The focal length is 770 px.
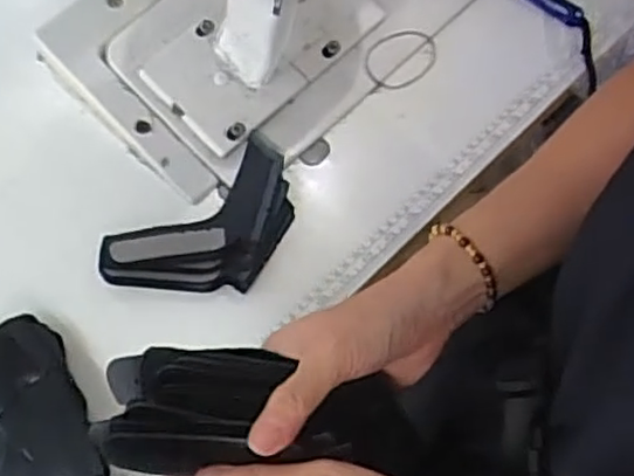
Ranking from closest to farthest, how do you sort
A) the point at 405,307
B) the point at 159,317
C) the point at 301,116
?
the point at 405,307, the point at 159,317, the point at 301,116

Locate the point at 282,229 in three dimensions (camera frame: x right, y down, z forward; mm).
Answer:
(-28, -7, 633)

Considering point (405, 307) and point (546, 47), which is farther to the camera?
point (546, 47)

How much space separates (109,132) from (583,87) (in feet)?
1.395

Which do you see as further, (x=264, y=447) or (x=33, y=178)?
(x=33, y=178)

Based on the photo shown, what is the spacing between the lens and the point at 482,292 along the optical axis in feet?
1.299

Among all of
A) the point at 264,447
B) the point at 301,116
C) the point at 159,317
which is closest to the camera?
the point at 264,447

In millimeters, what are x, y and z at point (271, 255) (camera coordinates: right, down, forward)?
(-37, 14, 626)

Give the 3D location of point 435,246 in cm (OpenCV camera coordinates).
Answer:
(6.1, 0.4, 39.8)

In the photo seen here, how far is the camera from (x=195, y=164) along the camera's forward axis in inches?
25.73

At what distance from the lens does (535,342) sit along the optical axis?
1.313 ft

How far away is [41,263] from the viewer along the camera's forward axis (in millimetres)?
627

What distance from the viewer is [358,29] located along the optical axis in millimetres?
713

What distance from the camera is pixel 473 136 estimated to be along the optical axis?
69.0 centimetres

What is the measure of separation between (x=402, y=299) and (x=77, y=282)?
1.111ft

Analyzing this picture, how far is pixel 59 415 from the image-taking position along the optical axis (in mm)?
538

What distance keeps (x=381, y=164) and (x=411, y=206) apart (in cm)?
4.7

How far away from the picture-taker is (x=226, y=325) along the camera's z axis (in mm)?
615

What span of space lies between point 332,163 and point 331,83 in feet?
0.243

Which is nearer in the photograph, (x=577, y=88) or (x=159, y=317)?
(x=159, y=317)

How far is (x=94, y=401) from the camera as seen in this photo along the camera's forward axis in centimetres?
58.4

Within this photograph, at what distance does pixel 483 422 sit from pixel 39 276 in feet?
1.253

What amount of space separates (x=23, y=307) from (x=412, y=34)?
1.368 feet
